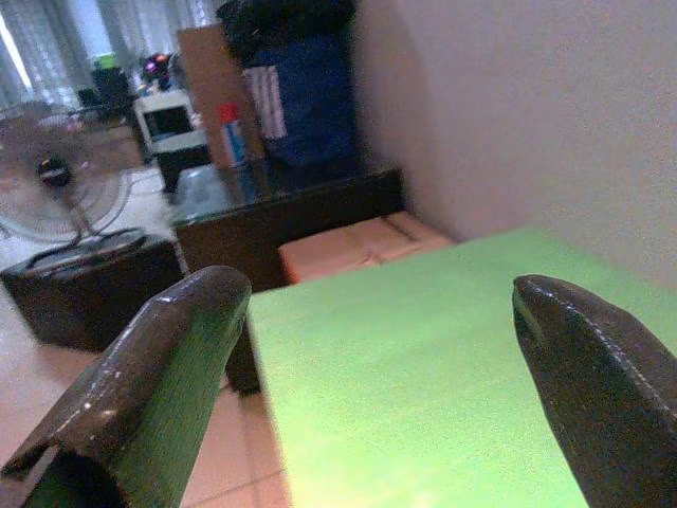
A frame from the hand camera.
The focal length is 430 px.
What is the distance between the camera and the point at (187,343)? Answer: About 2.8 in
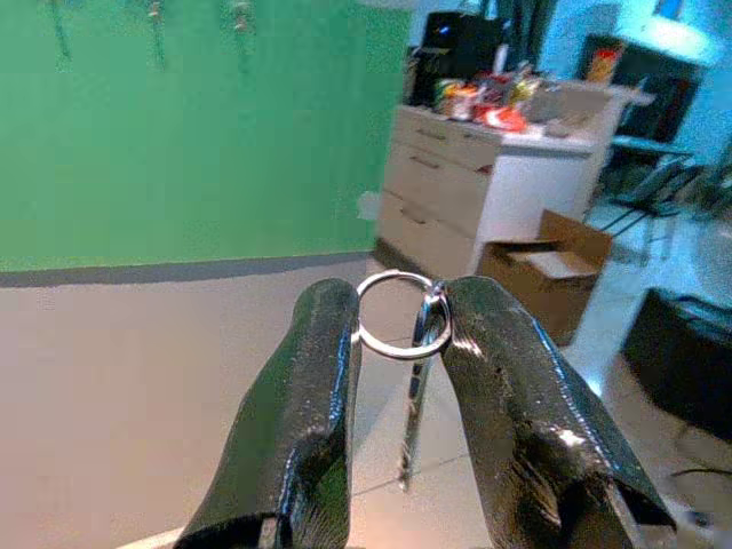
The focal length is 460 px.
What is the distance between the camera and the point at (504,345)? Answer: About 2.8 in
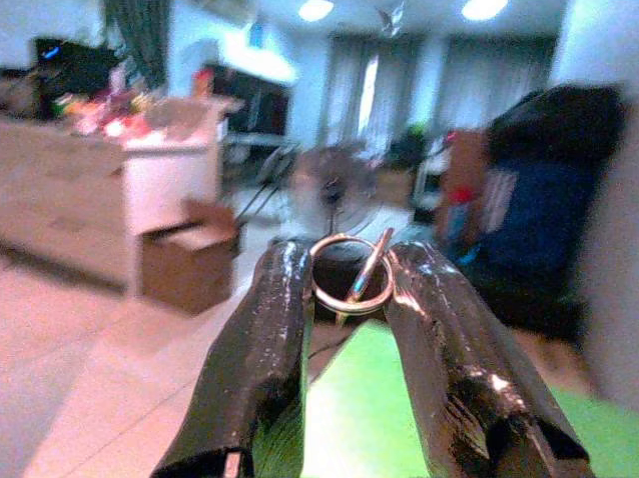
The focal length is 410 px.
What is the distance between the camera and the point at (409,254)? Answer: About 3.7 in
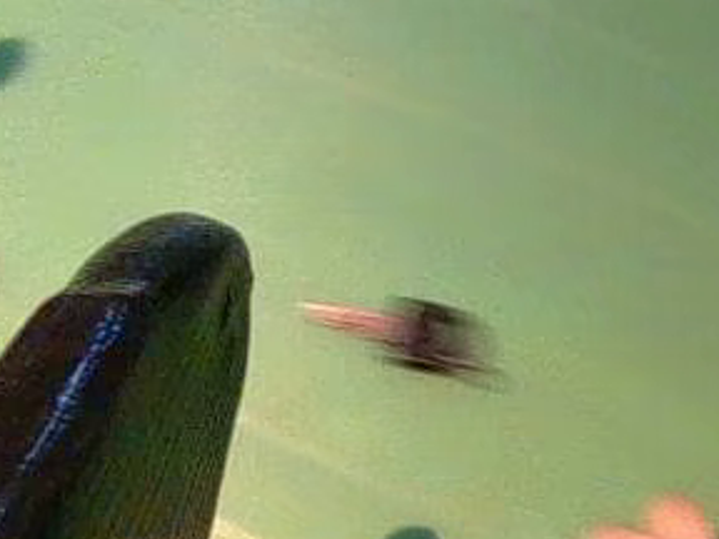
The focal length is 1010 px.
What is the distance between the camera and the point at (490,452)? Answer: About 9.4 in
